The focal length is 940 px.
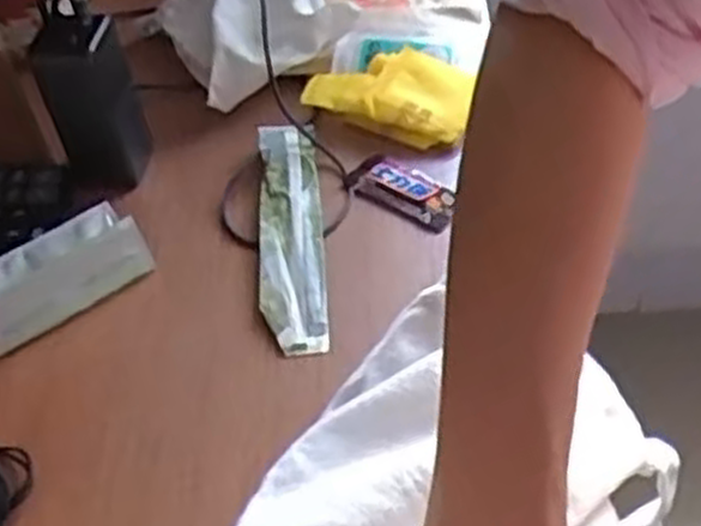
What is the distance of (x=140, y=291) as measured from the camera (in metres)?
0.66

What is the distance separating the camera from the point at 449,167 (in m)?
0.71

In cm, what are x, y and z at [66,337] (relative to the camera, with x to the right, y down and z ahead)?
(-18.6, 4.8, 64.2)

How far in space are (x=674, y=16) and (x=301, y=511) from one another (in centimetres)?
21.6

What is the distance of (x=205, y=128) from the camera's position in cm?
76.4

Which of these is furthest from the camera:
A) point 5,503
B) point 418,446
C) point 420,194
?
point 420,194

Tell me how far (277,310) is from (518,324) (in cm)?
33.1

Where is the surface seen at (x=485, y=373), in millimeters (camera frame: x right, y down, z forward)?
(46, 37, 320)

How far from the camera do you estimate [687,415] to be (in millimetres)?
1406

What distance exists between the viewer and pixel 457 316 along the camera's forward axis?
1.076 feet

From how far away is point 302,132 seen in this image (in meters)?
0.74

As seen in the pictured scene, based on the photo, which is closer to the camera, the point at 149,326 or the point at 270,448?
the point at 270,448

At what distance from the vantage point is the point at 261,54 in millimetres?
750

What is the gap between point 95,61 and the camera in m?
0.66

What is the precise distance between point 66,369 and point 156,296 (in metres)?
0.08

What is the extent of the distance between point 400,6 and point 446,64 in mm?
94

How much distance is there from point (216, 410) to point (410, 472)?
26.0 centimetres

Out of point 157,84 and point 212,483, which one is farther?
point 157,84

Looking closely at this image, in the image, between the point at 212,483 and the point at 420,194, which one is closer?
the point at 212,483

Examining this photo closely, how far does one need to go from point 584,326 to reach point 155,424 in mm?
340

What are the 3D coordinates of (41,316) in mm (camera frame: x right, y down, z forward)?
(-201, 34, 637)

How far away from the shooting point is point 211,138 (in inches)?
29.91

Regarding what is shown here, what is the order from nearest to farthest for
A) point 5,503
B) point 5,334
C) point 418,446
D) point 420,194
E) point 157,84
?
point 418,446
point 5,503
point 5,334
point 420,194
point 157,84
